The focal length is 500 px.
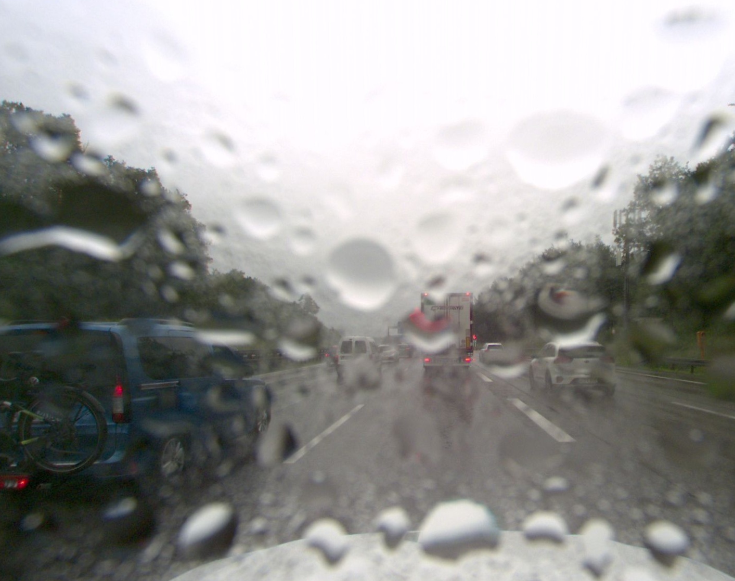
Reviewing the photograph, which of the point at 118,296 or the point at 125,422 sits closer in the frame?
the point at 125,422

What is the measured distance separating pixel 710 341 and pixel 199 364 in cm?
2929

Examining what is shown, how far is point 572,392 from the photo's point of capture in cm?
1174

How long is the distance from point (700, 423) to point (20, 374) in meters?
9.31

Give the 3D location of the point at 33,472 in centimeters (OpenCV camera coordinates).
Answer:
(-252, 140, 418)

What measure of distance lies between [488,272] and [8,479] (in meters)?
22.2

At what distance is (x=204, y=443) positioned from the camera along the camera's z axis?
6372 mm

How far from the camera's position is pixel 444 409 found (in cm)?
2413

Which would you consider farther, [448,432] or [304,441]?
[448,432]

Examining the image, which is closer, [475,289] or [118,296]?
[475,289]

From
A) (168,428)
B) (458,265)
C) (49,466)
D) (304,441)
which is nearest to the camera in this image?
(49,466)

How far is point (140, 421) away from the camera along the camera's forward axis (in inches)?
173

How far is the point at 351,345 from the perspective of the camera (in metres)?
23.4

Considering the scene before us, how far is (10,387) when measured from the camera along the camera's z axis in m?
4.27

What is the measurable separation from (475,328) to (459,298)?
1689 mm

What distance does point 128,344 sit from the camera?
15.1ft

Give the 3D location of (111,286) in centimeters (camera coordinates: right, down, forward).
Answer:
(-3348, -16, 7383)

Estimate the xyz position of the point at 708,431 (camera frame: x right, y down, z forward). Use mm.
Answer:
(5570, 2243, 7337)

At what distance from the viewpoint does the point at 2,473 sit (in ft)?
13.6

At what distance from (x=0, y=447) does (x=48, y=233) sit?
68350mm

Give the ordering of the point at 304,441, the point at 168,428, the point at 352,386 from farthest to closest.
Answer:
the point at 352,386
the point at 304,441
the point at 168,428

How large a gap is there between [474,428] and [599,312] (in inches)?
2299

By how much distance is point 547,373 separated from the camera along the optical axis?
12020 mm
